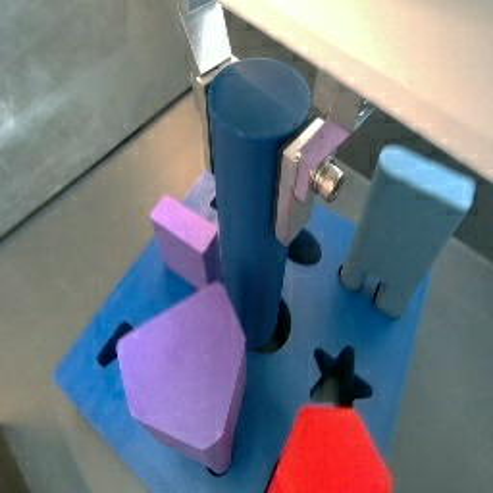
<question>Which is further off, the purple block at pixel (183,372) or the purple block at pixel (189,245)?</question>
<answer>The purple block at pixel (189,245).</answer>
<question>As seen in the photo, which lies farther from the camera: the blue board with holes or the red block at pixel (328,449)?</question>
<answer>The blue board with holes.</answer>
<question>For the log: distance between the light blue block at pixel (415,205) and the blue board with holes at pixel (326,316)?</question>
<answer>3.8 inches.</answer>
